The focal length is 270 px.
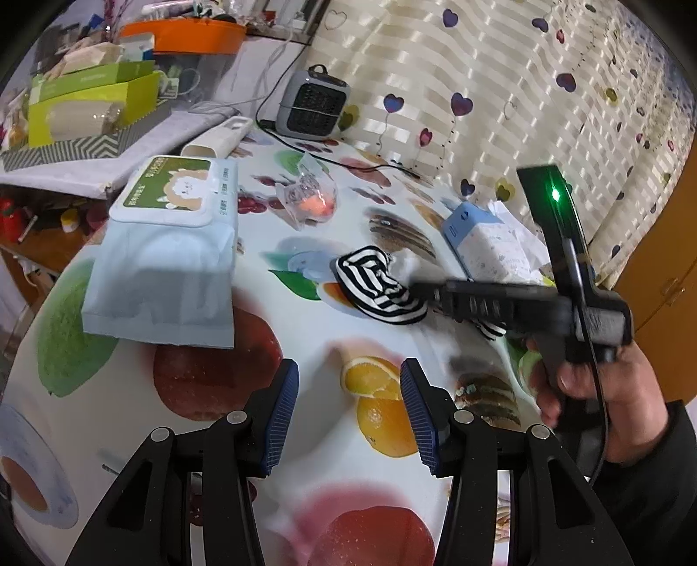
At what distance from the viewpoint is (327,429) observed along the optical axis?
0.475 ft

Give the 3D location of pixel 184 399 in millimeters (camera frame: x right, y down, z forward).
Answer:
(-91, 58, 122)

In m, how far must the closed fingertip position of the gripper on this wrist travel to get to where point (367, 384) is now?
0.05

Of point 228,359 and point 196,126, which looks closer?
point 228,359

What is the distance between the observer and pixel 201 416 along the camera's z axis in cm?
12.1

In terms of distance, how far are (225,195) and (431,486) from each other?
234mm

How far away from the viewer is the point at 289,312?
18.9 centimetres

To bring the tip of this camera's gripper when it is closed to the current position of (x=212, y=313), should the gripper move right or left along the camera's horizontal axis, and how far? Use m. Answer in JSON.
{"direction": "left", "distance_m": 0.068}

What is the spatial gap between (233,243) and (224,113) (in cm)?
52.6

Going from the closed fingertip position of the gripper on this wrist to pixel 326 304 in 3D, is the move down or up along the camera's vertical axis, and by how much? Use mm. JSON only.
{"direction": "up", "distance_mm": 28}

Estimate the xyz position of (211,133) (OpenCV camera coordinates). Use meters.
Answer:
(-0.171, -0.203, 0.259)

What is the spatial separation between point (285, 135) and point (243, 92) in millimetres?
283

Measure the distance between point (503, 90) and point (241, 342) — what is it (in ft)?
2.45

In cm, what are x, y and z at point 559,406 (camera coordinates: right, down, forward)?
(14.5, 7.6, 13.0)

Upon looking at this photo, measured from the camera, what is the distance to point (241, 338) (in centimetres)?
16.1

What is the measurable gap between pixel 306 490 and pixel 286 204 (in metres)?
0.22

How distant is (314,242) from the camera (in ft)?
0.82

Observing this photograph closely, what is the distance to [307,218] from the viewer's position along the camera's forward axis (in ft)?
0.80

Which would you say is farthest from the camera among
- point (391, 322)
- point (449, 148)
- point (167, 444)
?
point (449, 148)

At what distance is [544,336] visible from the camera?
0.446ft

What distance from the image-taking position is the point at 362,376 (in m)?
0.18

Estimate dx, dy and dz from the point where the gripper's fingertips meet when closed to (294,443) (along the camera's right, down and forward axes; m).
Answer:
(-0.029, 0.048, 0.002)

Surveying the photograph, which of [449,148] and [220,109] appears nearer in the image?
[220,109]

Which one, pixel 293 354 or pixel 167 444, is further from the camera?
pixel 293 354

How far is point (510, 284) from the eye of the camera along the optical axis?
0.14 metres

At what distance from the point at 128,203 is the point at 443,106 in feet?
2.23

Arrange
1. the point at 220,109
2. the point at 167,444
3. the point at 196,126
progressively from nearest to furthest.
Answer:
the point at 167,444, the point at 196,126, the point at 220,109
